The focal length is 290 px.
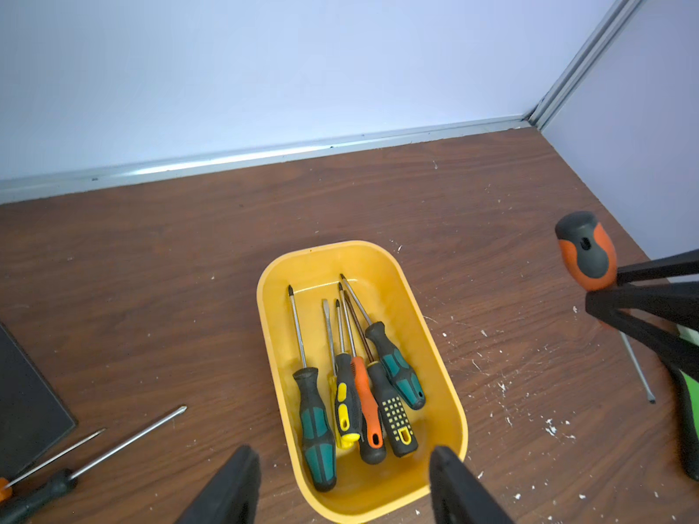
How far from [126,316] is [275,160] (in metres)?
0.300

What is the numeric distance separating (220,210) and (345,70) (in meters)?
0.266

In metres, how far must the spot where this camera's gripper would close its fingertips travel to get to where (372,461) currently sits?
0.222

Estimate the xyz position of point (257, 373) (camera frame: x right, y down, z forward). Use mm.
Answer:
(-104, 118, 320)

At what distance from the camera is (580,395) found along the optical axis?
38.9cm

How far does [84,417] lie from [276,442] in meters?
0.187

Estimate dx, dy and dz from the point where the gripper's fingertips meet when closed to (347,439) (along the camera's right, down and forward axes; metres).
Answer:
(0.000, 0.103, 0.181)

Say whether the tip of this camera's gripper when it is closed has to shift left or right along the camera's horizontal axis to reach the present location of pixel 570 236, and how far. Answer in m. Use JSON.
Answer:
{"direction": "right", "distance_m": 0.143}

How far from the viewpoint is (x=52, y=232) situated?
35.4 centimetres

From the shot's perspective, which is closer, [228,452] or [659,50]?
[228,452]

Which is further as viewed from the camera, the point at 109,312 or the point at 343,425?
the point at 109,312

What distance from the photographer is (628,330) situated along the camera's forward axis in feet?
0.616

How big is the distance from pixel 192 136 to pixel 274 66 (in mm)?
155

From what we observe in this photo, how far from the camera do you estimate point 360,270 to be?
1.307 feet

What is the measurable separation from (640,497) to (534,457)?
0.441ft

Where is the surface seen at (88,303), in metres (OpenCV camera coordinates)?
(-0.297, 0.045, 0.321)

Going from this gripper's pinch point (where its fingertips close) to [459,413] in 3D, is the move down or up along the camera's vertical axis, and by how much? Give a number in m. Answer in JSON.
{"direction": "down", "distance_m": 0.078}

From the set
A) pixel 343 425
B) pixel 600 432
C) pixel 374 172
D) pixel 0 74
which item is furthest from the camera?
pixel 374 172

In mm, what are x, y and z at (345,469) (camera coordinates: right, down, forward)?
(-5, 197, 285)

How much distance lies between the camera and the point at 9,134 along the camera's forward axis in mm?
352

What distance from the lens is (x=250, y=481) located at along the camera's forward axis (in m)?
0.079

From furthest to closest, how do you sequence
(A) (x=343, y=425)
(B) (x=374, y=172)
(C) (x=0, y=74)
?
(B) (x=374, y=172)
(C) (x=0, y=74)
(A) (x=343, y=425)

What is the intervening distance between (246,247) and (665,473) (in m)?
0.593

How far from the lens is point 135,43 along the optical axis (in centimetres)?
33.3

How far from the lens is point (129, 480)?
251 millimetres

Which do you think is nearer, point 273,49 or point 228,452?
point 228,452

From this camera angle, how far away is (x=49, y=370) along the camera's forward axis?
281 mm
